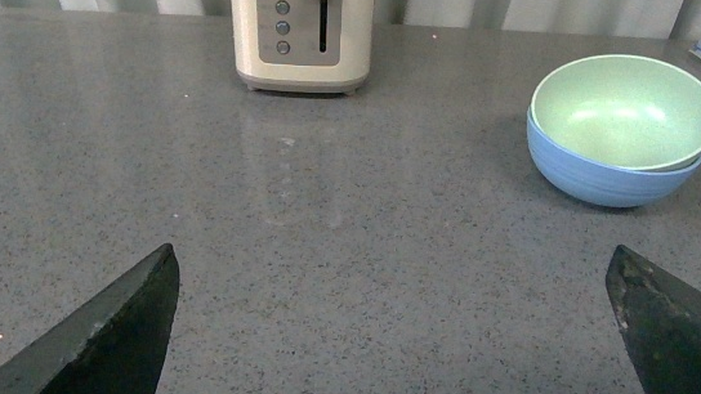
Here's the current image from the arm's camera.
The forward distance from the fingertips along the approach axis to the round pale mint-green matte bowl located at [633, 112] is 33.3 cm.
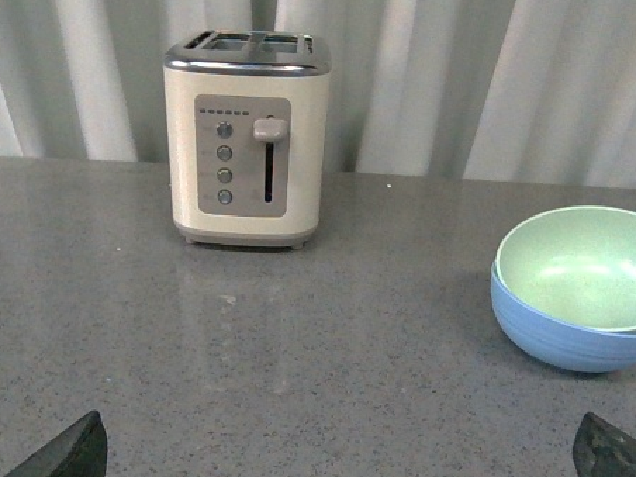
The forward distance from the fingertips along the approach axis to the round pale mint-green matte bowl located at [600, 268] is 33.5 cm.
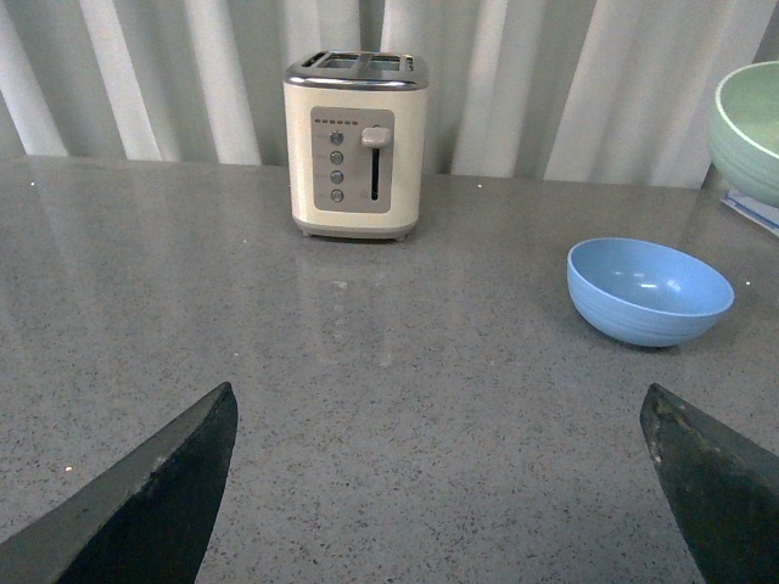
The forward distance from the fingertips along the approach axis to the round pale mint-green matte bowl located at [745, 116] is 31.6 cm.
